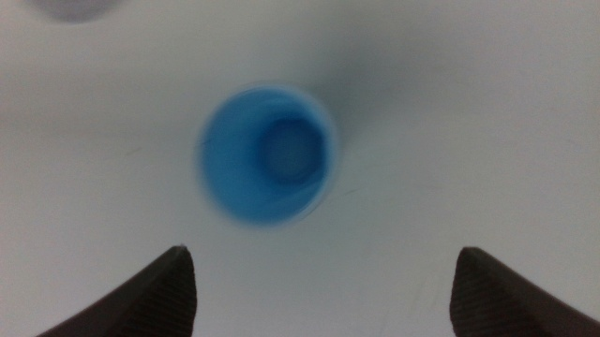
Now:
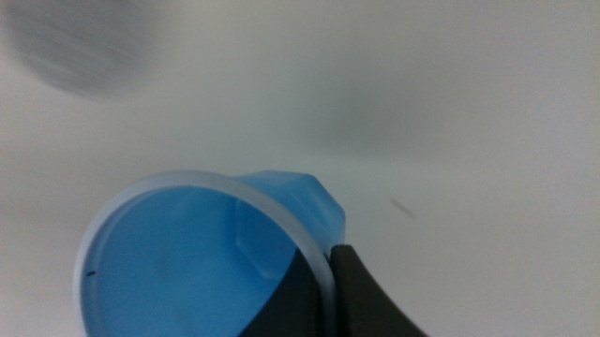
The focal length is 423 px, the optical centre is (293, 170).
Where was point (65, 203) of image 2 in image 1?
[29, 116]
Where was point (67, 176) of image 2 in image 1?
[31, 93]
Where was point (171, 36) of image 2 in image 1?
out of view
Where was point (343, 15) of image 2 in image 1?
out of view
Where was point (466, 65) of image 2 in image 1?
out of view
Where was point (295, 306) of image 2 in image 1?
on the gripper
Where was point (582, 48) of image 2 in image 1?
out of view
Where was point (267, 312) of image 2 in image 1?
on the gripper
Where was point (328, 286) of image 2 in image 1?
on the gripper
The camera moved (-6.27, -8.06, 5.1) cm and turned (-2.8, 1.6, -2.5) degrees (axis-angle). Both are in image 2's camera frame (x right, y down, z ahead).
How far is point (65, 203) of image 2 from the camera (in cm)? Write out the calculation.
Match in image 1: (29, 116)
Lens distortion: small
With the camera's turn undone = (29, 116) rotated by (2.8, -1.6, 2.5) degrees = (13, 82)
Parallax in y = 82 - 203 = -121 px
Pixels from centre = 82 - 170 = -88 px
Depth = (focal length · move down - pixels from centre · move ahead) / parallax = (423 · (-8.06) - (-88) · 5.1) / (-121) = (-3409.38 - (-448.8)) / (-121) = -2960.58 / (-121) = 24.5 cm
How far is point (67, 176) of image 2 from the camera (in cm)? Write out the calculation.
Match in image 1: (31, 93)
Lens distortion: small
With the camera's turn undone = (31, 93) rotated by (2.8, -1.6, 2.5) degrees = (16, 58)
Parallax in y = 58 - 176 = -118 px
Pixels from centre = 58 - 170 = -112 px
Depth = (focal length · move down - pixels from centre · move ahead) / parallax = (423 · (-8.06) - (-112) · 5.1) / (-118) = (-3409.38 - (-571.2)) / (-118) = -2838.18 / (-118) = 24.1 cm
